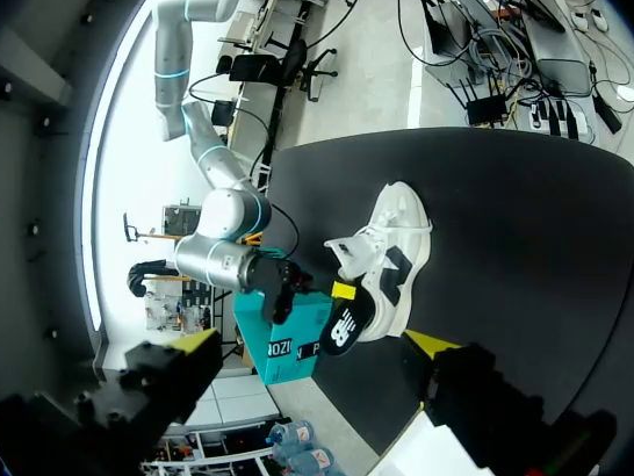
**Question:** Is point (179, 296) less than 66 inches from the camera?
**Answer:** no

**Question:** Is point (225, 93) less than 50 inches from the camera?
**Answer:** no

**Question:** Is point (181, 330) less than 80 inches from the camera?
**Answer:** no

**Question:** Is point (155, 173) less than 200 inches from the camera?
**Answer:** yes

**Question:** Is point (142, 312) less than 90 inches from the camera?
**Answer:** no

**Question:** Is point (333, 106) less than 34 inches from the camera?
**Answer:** no

